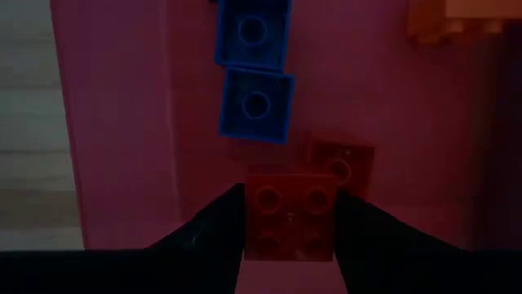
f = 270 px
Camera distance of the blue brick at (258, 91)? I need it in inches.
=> 4.9 inches
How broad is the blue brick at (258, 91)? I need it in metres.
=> 0.032 metres
